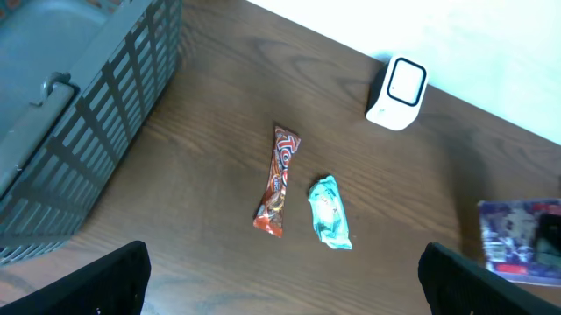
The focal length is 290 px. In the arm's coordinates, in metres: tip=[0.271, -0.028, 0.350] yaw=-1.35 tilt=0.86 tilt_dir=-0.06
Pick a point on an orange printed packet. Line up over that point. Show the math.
Orange printed packet: at (267, 221)
Spot straight below the gripper: (205, 261)
Offset right in the picture ≈ 0.089 m
Offset up in the picture ≈ 0.060 m
Picture right, in the arm's axes = (cos(yaw), sin(yaw)) = (cos(-1.35), sin(-1.35)) = (0.219, -0.976)
Picture up, in the arm's axes = (-sin(yaw), cos(yaw)) = (0.976, 0.219)
Move = offset right · picture right + offset up · picture up = 0.089 · (0.219, -0.976) + 0.060 · (0.976, 0.219) = (0.078, -0.074) m
Goal = tip + move = (0.271, -0.028) + (0.078, -0.074) = (0.349, -0.102) m
Length of the move = √(0.078² + (-0.074)²) = 0.108 m
Lined up before moving (within 0.02 m)? 0.108 ≥ 0.02, so no
